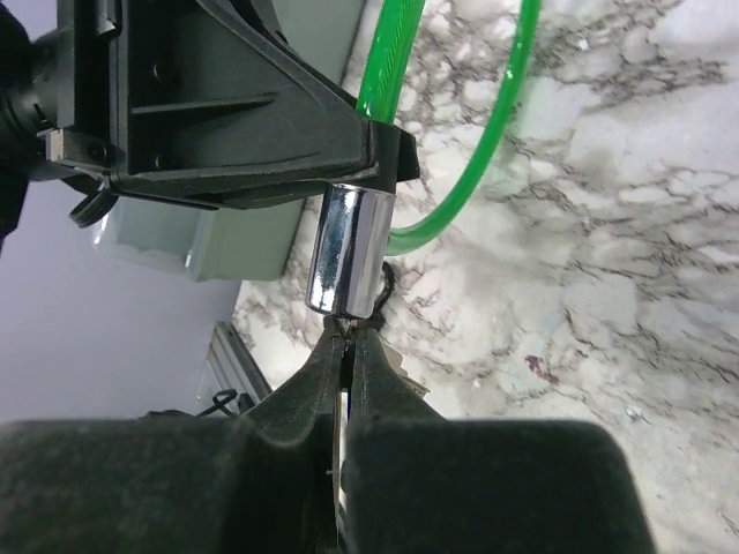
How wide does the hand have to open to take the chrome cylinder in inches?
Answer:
0.8
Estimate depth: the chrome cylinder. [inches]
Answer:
5.2
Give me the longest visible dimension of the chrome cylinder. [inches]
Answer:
1.5
